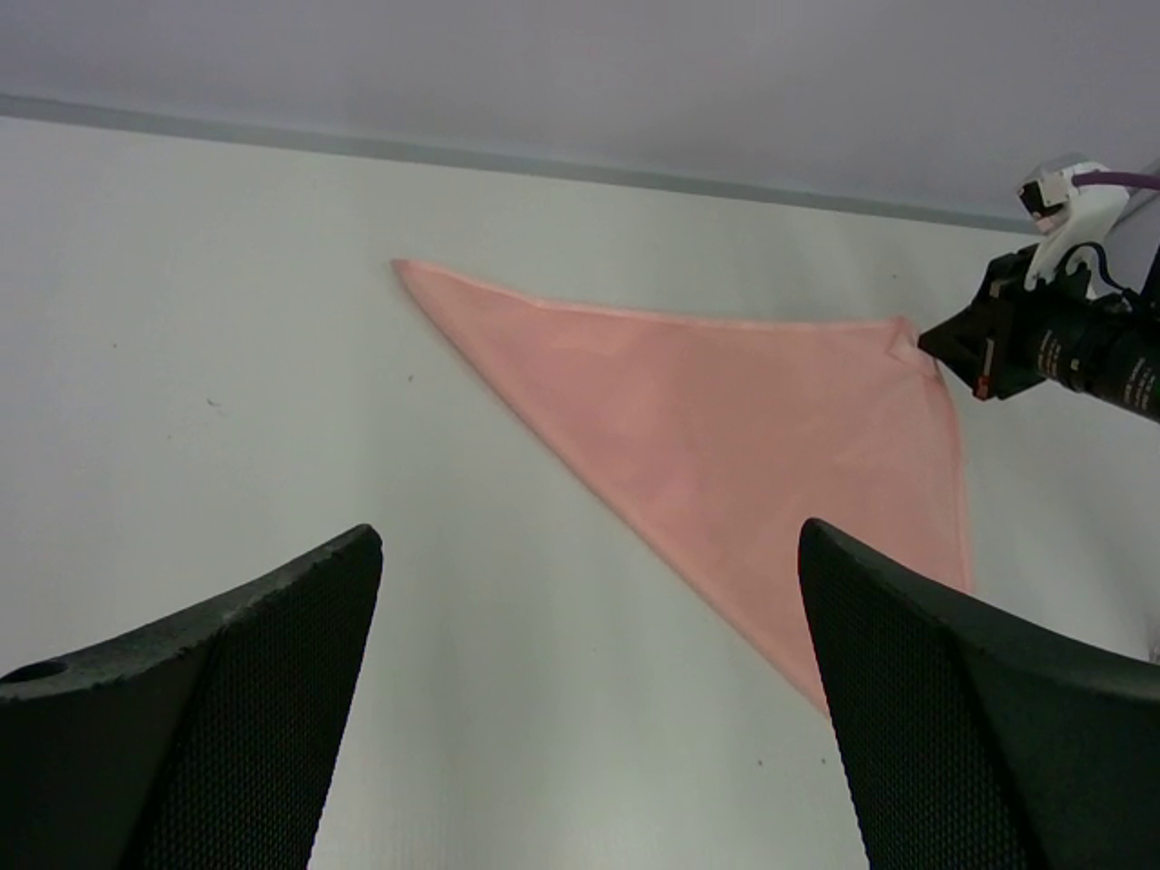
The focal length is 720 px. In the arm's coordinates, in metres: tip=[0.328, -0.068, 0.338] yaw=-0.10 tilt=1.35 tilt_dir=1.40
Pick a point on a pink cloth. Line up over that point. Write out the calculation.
Pink cloth: pixel (722, 434)
Spot straight below the gripper: (432, 701)
Offset right in the image ≈ 0.208 m
Offset up in the image ≈ 0.207 m
Image right, in the arm's axes = (cos(yaw), sin(yaw)) = (cos(-0.10), sin(-0.10)) = (0.995, -0.100)
Image up, in the arm's axes = (-sin(yaw), cos(yaw)) = (0.100, 0.995)
Move = offset right × image right + offset up × image up = 0.208 × (0.995, -0.100) + 0.207 × (0.100, 0.995) = (0.228, 0.185) m
Goal = tip + move = (0.328, -0.068) + (0.228, 0.185) = (0.556, 0.117) m
Distance to move = √(0.228² + 0.185²) = 0.294 m
Lined up before the move (within 0.02 m)? 0.294 ≥ 0.02, so no
